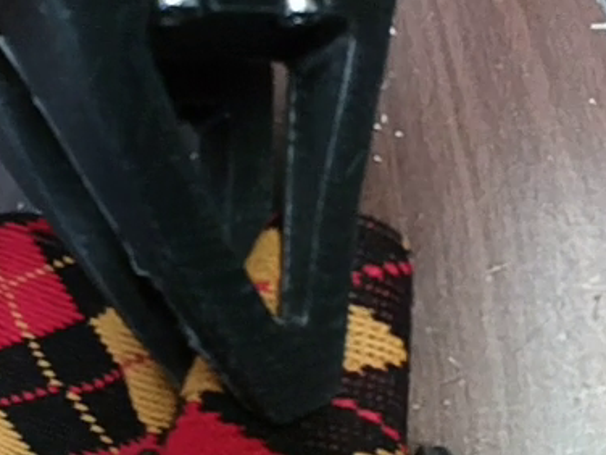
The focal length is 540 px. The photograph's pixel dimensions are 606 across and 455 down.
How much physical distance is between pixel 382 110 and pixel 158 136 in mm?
98

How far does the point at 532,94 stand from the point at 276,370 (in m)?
0.110

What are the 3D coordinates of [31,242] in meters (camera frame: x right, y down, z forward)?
(-0.075, 0.005, 0.137)

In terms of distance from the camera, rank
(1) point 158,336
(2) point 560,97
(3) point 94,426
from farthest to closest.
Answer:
1. (2) point 560,97
2. (3) point 94,426
3. (1) point 158,336

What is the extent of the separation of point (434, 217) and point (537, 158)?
3.2cm

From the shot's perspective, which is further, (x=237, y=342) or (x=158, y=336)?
(x=158, y=336)

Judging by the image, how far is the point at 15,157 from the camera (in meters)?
0.086

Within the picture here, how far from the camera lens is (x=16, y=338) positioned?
0.126 meters

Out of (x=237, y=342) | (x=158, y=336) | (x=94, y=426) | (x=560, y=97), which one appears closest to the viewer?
(x=237, y=342)

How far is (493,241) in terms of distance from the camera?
0.405ft

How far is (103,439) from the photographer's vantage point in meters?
0.111

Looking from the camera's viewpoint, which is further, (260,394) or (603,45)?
(603,45)

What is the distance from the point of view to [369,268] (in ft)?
0.327

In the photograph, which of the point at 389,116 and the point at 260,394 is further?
the point at 389,116

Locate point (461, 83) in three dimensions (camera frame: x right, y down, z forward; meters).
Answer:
(0.046, -0.041, 0.147)

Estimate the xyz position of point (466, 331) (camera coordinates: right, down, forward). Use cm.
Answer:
(3.6, 2.3, 11.5)

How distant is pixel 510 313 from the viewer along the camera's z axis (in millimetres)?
114

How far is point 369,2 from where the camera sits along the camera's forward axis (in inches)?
3.17

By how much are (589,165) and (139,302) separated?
0.111m

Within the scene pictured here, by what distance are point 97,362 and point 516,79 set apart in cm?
13.5

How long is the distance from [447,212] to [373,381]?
0.056 m

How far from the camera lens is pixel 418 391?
11.2 cm

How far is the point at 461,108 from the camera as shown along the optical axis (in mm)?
143
